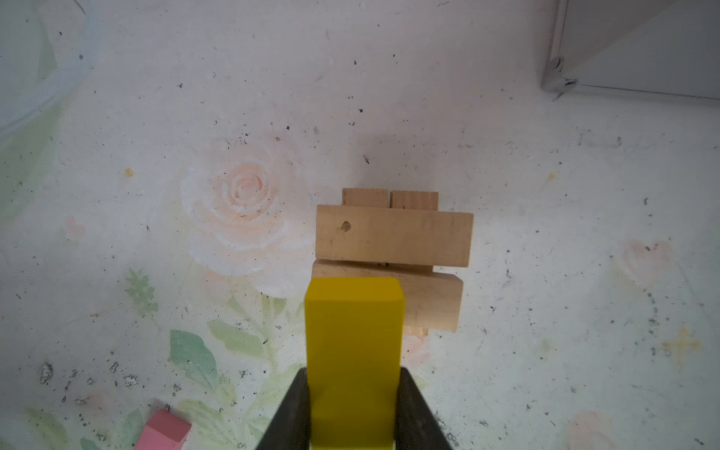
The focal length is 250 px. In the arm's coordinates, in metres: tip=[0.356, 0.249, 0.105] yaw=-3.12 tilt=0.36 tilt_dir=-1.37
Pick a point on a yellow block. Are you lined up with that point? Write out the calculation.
Yellow block: at (353, 308)
Where the gripper would land: (350, 382)
Offset right in the image: about 0.003 m
Offset up in the image: about 0.033 m
Image right, in the arm's axes = (cos(yaw), sin(yaw)) = (cos(-3.12), sin(-3.12)) = (-1.000, -0.022)
Image up, in the arm's axes = (-sin(yaw), cos(yaw)) = (0.022, -1.000)
Move = offset right * image right + offset up * image up = 0.003 * (-1.000, -0.022) + 0.033 * (0.022, -1.000) = (-0.002, -0.033) m
New position = tip + move = (0.356, 0.249) + (-0.002, -0.033) = (0.354, 0.216) m
Length of the move = sqrt((-0.002)^2 + (-0.033)^2) = 0.033 m
Lined up (within 0.02 m)? 0.033 >= 0.02, so no
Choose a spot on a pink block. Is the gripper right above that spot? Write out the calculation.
Pink block: at (166, 430)
Where the gripper would land: (350, 382)
Offset right in the image: about -0.144 m
Offset up in the image: about -0.095 m
Image right, in the arm's axes = (cos(yaw), sin(yaw)) = (cos(-3.12), sin(-3.12)) = (-1.000, -0.022)
Image up, in the arm's axes = (-sin(yaw), cos(yaw)) = (0.022, -1.000)
Move = offset right * image right + offset up * image up = -0.144 * (-1.000, -0.022) + (-0.095) * (0.022, -1.000) = (0.142, 0.098) m
New position = tip + move = (0.356, 0.249) + (0.142, 0.098) = (0.498, 0.347) m
Length of the move = sqrt(0.142^2 + 0.098^2) = 0.173 m
Lined up (within 0.02 m)? 0.173 >= 0.02, so no
